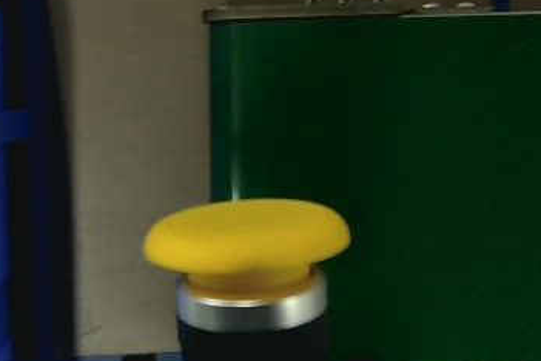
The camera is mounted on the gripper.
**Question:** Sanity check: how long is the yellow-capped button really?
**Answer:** Approx. 4.2 cm.

